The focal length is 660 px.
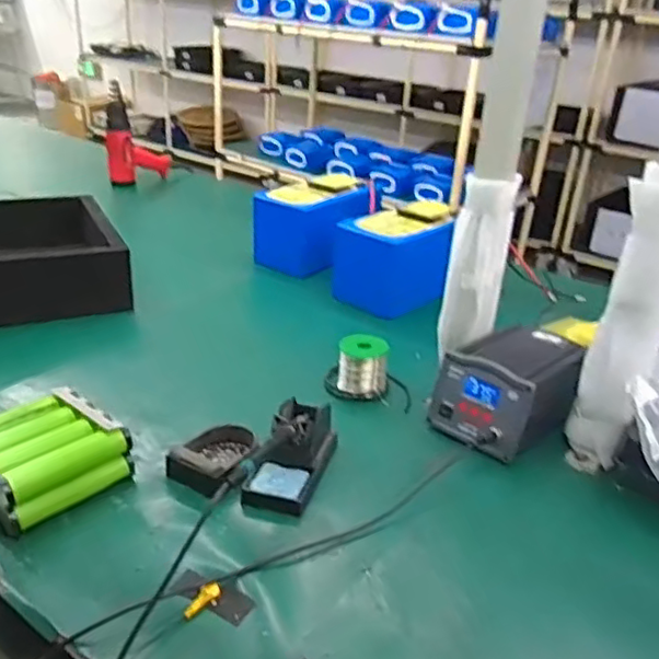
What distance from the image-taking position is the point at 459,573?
24.44 inches

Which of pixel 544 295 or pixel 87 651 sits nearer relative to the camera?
pixel 87 651

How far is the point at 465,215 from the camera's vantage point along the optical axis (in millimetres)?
819

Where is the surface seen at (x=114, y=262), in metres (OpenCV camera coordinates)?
(-0.349, -0.108, 1.078)

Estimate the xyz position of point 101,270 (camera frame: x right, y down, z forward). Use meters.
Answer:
(-0.369, -0.094, 1.074)

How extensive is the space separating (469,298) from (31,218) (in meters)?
0.84

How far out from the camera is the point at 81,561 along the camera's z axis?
62.1 centimetres

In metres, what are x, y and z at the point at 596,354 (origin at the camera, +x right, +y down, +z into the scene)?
(0.310, 0.029, 0.765)

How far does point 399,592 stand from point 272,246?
839 millimetres

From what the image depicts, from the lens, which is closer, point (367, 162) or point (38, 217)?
point (38, 217)

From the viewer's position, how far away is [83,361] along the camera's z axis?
1018 millimetres

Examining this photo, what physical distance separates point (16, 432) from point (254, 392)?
0.34 m

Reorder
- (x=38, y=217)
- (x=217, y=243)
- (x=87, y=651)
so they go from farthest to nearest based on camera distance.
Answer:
1. (x=217, y=243)
2. (x=38, y=217)
3. (x=87, y=651)

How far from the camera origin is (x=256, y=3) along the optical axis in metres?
2.20

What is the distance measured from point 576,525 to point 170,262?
1209 millimetres

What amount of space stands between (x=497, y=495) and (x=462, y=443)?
98 millimetres

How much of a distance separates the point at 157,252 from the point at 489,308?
102.9 centimetres

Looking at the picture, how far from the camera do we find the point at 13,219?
47.88 inches

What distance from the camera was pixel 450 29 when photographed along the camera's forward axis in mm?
1794

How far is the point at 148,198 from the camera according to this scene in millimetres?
1778

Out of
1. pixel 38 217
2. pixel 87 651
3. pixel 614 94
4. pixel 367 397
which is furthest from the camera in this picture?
pixel 614 94

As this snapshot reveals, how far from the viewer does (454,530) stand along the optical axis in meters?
0.66
